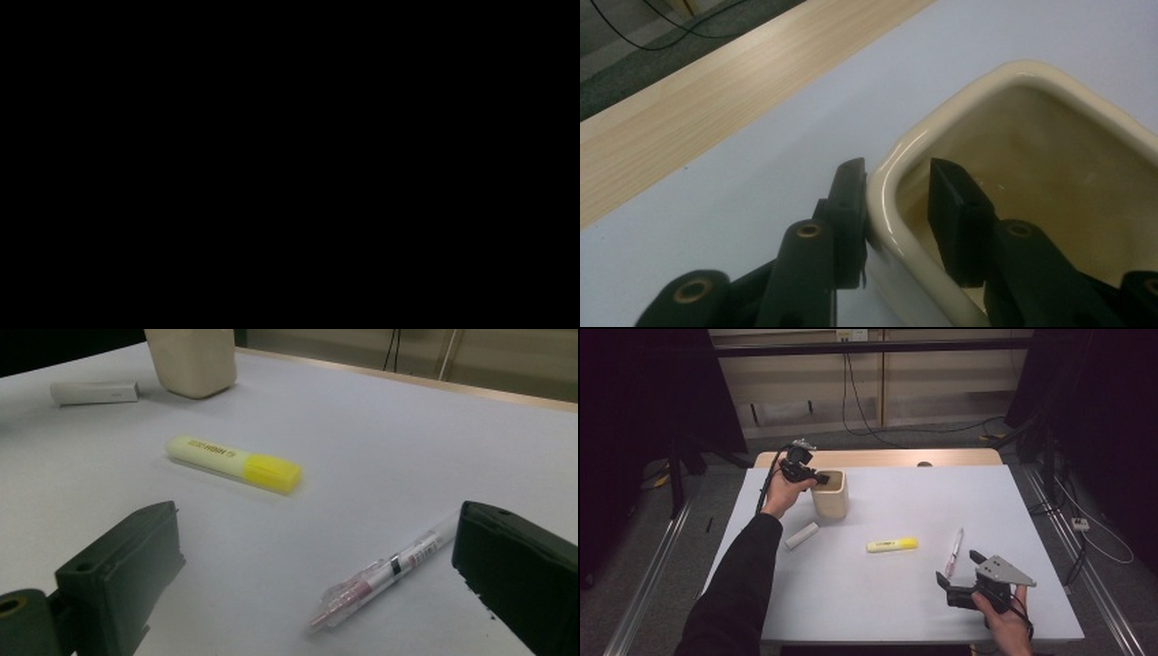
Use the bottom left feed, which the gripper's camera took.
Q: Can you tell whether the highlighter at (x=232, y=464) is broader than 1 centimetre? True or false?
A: True.
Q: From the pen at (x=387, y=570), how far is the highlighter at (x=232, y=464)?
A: 13.6 centimetres.
